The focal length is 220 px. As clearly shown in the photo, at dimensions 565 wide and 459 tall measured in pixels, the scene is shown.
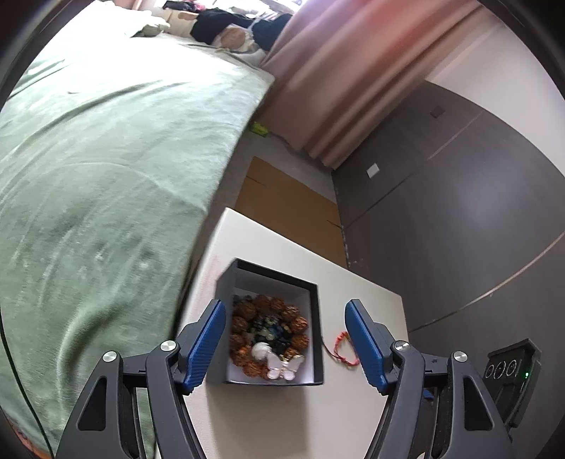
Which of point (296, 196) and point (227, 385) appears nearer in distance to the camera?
point (227, 385)

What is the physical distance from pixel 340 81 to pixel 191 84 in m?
1.038

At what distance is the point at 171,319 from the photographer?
189 mm

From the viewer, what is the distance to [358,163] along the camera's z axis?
1.413 m

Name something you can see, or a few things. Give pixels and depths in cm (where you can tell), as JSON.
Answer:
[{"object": "bed", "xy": [106, 159], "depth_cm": 21.3}, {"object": "black box", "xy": [317, 318], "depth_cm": 21.9}, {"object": "brown bead bracelet", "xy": [268, 328]}]

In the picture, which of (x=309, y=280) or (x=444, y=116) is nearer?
(x=309, y=280)

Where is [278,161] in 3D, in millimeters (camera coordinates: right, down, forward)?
(-35, -547, 1343)

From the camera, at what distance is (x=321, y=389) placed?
9.10 inches

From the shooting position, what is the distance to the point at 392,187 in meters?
1.046

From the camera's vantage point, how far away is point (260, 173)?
1.163 m

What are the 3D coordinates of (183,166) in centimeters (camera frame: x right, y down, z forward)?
(-15.6, -12.2, 29.6)

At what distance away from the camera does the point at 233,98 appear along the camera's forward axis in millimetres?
553

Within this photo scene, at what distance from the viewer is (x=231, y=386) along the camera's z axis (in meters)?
0.179

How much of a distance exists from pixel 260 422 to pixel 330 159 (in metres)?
1.656

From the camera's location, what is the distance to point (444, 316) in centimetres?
57.8

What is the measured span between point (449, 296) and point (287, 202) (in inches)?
35.29

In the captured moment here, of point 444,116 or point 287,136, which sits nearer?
point 444,116

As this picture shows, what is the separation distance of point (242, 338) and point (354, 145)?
5.294 feet
